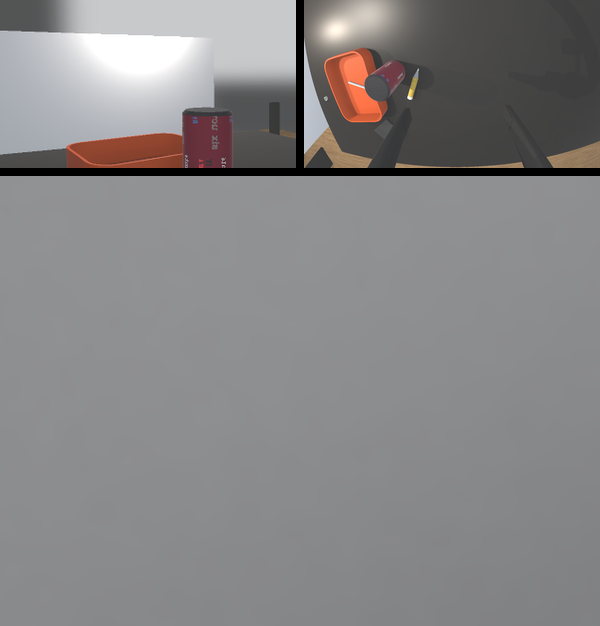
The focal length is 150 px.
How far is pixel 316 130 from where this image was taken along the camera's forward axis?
25.39 inches

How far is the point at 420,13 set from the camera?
1.177ft

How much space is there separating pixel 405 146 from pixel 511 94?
426mm

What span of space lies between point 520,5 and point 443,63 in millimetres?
261

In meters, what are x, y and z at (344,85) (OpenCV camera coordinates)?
(-0.367, 0.007, 0.441)

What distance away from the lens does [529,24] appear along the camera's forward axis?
36.0 centimetres

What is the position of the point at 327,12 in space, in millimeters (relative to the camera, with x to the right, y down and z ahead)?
(-405, -224, 346)

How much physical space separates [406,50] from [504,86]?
0.972 ft

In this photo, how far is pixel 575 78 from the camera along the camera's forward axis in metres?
0.417

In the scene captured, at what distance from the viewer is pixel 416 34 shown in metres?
0.380

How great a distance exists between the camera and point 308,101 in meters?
0.608

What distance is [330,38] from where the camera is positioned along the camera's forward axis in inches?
14.98

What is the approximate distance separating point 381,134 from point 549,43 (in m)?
0.636

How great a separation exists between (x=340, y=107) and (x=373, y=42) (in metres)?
0.256

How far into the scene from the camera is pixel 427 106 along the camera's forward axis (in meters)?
0.464

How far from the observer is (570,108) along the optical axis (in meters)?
0.465

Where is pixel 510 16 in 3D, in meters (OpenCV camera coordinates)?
(0.152, -0.173, 0.355)

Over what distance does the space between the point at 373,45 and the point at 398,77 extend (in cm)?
13.4
